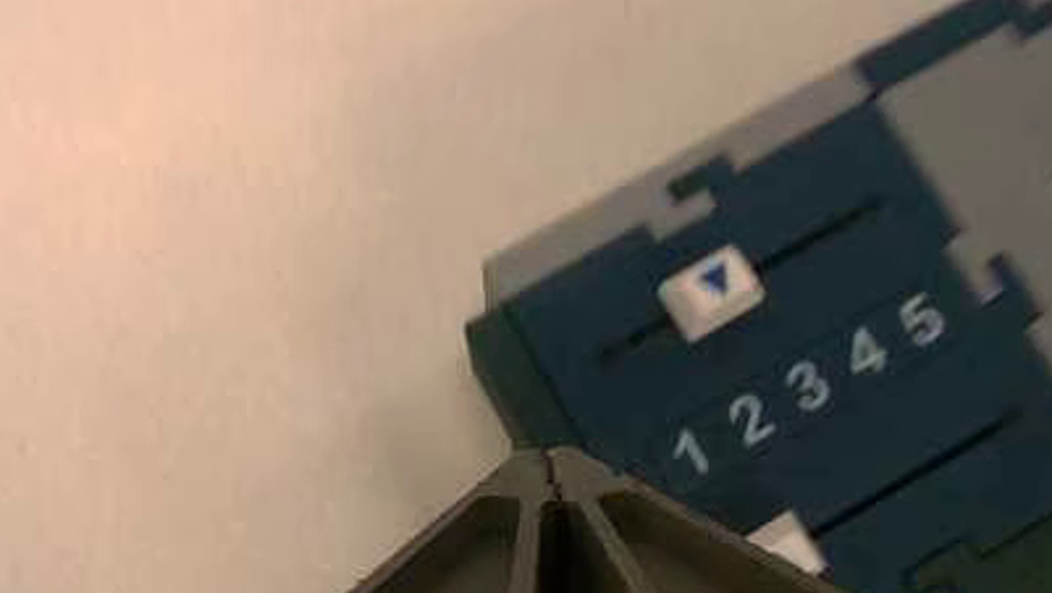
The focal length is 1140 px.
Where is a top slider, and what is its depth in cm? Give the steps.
Pixel: (712, 292)
Edges: (672, 316), (753, 268)
Span in pixels = sqrt((753 - 672)^2 + (316 - 268)^2) = 94 px
Real span: about 2.0 cm
Depth = focal length * real span / span in pixels = 1140 * 2.0 / 94 = 24.3 cm
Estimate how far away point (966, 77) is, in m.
0.262
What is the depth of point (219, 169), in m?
0.353
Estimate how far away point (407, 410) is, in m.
0.336
